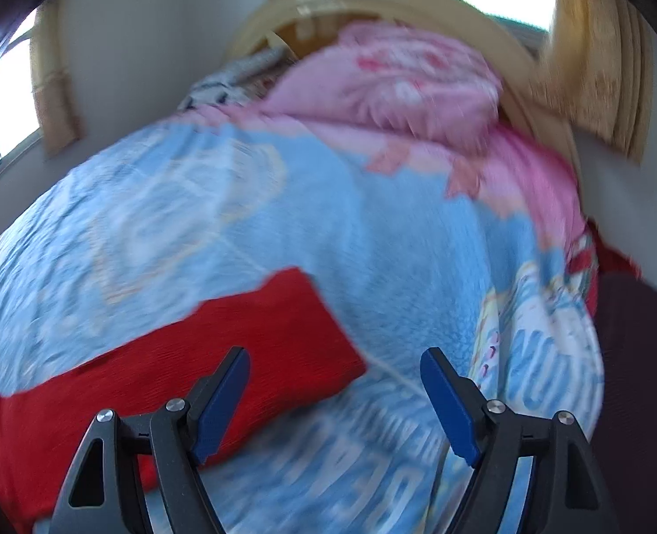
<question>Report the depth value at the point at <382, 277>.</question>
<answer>Approx. 22.4 centimeters.</answer>
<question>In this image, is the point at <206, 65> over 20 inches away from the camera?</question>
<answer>Yep.</answer>
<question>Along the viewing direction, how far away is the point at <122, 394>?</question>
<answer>Approx. 14.3 centimeters.</answer>
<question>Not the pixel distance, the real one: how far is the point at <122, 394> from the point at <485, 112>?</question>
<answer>Approx. 66.6 centimeters.</answer>
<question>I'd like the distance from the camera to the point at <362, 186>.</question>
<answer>Approx. 33.1 centimeters.</answer>
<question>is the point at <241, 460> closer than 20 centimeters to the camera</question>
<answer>Yep.</answer>
